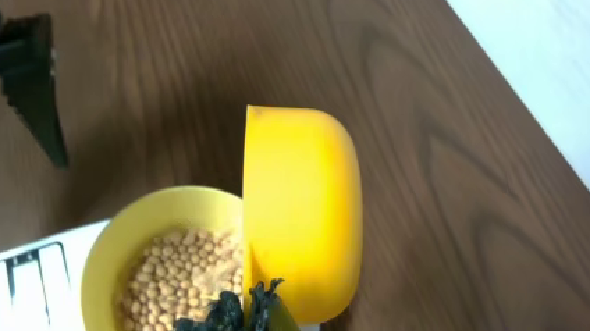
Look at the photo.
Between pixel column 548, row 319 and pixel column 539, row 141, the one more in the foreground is pixel column 548, row 319.
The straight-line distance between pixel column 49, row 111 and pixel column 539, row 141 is 16.1 in.
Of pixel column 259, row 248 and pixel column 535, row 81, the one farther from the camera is pixel column 535, row 81.
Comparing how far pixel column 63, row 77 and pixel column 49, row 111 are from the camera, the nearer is pixel column 49, row 111.
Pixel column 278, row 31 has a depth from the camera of 17.4 in.
